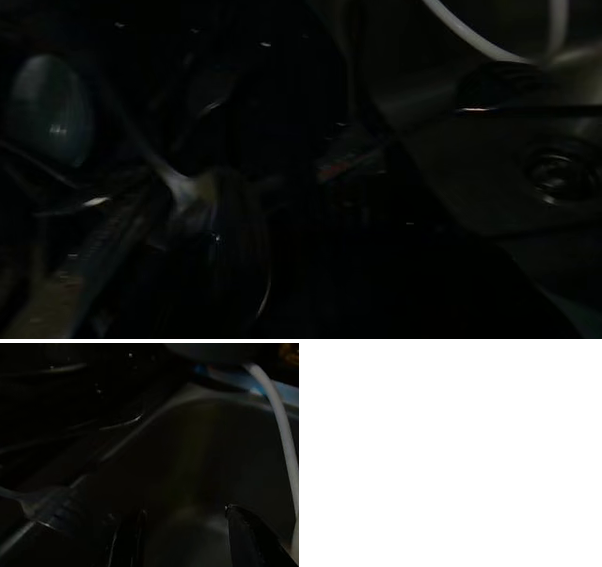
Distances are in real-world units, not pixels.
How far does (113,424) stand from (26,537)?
0.109 m

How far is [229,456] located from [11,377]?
0.222 meters

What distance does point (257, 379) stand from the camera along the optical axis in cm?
31.8

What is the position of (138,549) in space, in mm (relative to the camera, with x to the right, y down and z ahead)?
(-3, 24, 82)

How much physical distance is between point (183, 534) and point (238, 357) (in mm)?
219

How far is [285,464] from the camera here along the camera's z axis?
327 millimetres

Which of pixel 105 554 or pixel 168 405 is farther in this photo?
pixel 168 405

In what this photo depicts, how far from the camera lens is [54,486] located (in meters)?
0.210

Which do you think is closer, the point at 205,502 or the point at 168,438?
the point at 168,438

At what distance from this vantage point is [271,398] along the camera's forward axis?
1.018 feet

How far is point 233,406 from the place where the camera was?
0.327m

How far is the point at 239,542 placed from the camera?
9.1 centimetres

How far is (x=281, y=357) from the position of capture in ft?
1.098

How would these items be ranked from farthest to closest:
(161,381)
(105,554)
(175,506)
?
(175,506)
(161,381)
(105,554)

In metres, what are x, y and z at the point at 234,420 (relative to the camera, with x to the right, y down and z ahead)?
(0.089, -0.036, 0.329)

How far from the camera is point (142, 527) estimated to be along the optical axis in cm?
9.4

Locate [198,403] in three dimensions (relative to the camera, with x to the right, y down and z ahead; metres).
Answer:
(0.050, -0.052, 0.326)

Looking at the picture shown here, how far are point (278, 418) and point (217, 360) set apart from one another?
0.271ft

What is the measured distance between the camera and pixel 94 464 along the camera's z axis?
23.8cm

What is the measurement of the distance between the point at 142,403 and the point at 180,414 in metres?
0.051

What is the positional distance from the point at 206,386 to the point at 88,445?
0.523 ft

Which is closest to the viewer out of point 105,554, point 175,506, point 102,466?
point 105,554
